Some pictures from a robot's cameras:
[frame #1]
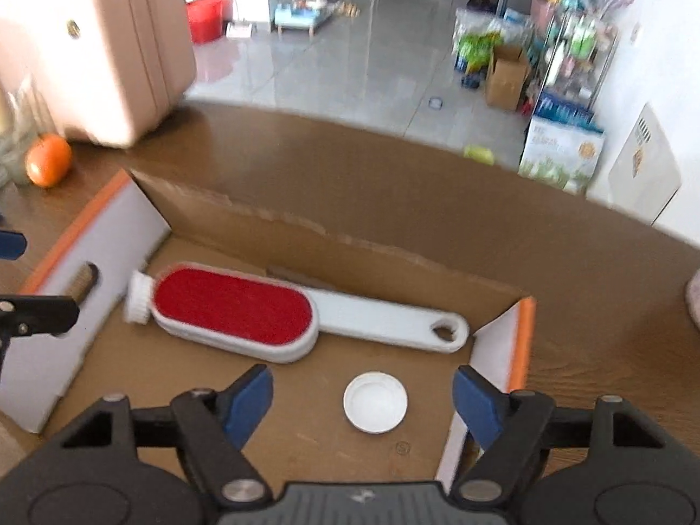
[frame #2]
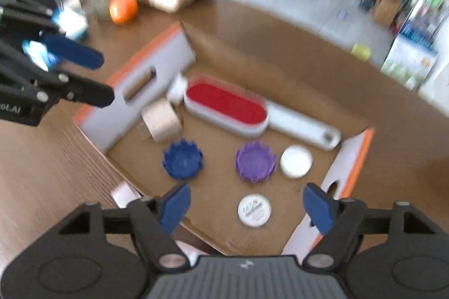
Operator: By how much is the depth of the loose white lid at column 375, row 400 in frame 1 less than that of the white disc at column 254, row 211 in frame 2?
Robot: 2.1 inches
